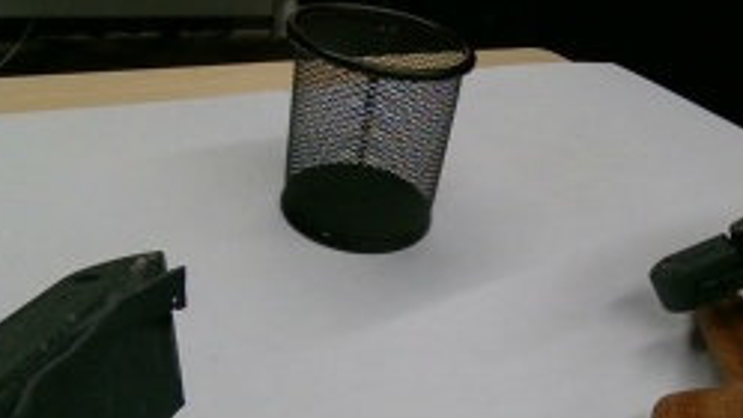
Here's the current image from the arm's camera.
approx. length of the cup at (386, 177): 12.8cm.
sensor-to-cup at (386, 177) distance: 30.9cm.
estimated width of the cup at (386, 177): 7.6cm.
